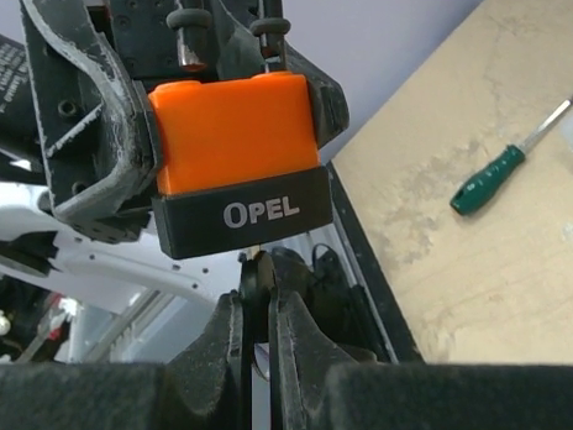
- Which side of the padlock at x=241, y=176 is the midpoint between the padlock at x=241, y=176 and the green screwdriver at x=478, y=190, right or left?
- Right
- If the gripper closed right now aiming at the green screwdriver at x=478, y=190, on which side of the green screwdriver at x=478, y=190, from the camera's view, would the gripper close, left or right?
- Left
